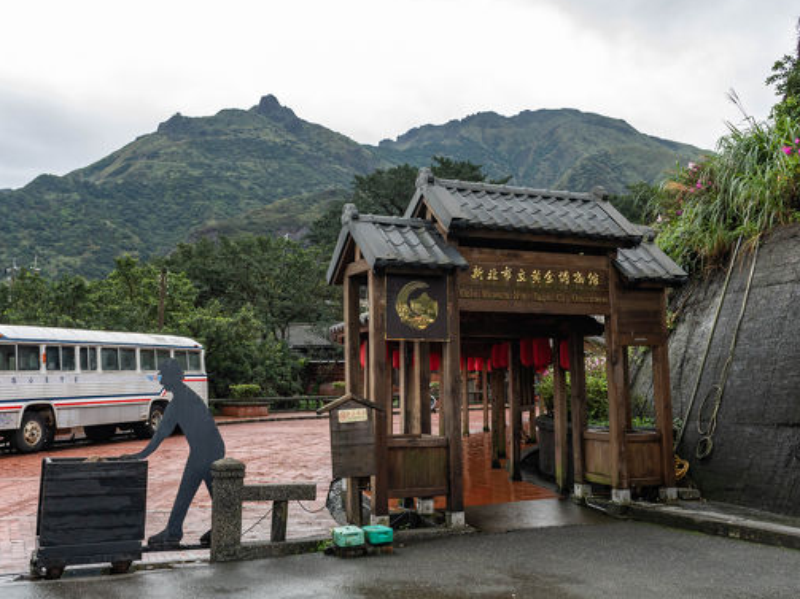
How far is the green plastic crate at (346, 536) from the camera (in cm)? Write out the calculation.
Opposite edges: (331, 536), (364, 536)
Real span ≈ 32.5 cm
Span in pixels = 364 − 331 = 33 px
Focal length ≈ 720 px
Distance = focal length × real span ÷ span in pixels = 720 × 32.5 ÷ 33 = 709.1 cm
